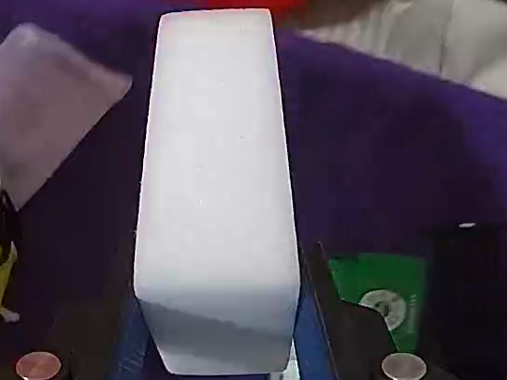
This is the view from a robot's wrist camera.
How wide is the white foam block, for grasping purposes?
Approximately 0.029 m
Estimate the camera's range to the white foam block.
Approximately 0.105 m
Work out how long the white foam block is.
Approximately 0.087 m
Length of the straight line joining the purple cloth @ (398, 155) and the white foam block @ (216, 227)?
Approximately 0.144 m
For this image, determine the depth of the purple cloth @ (398, 155).
Approximately 0.229 m
